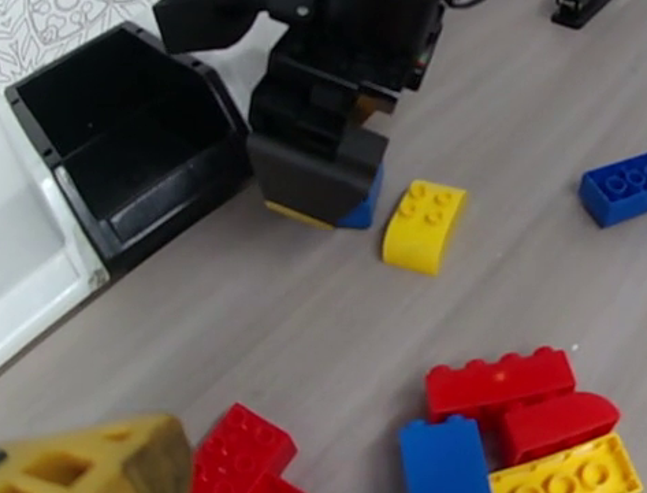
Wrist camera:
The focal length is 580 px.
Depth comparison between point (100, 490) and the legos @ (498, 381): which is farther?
The legos @ (498, 381)
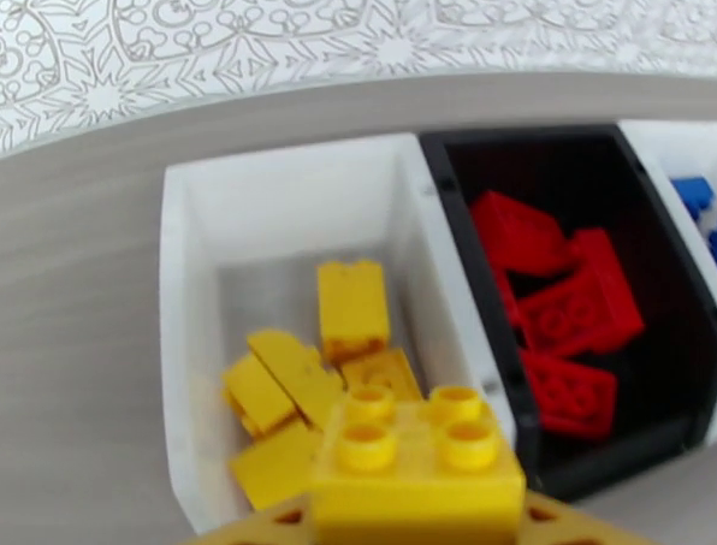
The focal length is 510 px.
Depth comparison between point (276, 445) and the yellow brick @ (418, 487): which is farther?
Point (276, 445)
